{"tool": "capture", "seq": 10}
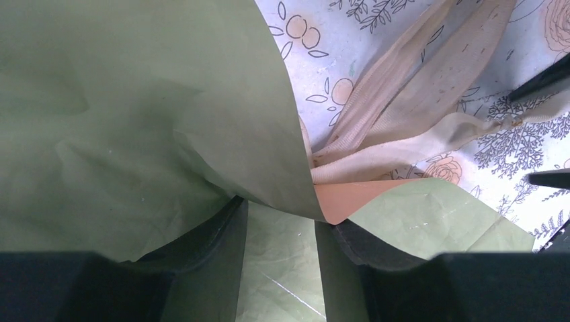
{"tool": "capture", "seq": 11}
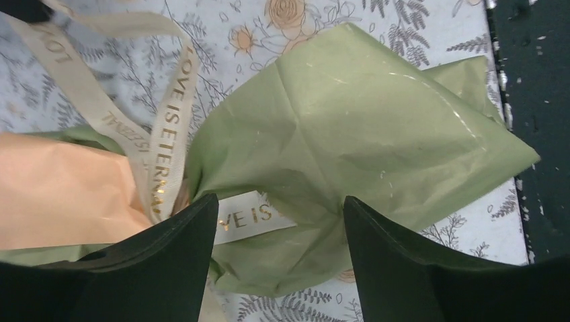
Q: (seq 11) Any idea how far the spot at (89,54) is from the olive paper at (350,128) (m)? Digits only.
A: 0.252
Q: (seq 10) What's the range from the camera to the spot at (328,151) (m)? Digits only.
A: 0.148
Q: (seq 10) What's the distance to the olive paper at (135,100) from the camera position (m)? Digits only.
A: 0.132
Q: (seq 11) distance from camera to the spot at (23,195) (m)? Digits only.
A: 0.178
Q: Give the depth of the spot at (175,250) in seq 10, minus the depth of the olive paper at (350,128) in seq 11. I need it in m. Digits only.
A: -0.061
